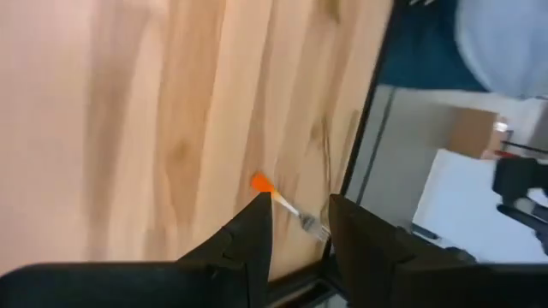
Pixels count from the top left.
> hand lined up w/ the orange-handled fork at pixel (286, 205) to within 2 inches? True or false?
false
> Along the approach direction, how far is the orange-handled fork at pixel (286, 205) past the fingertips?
Estimated 7.9 inches.
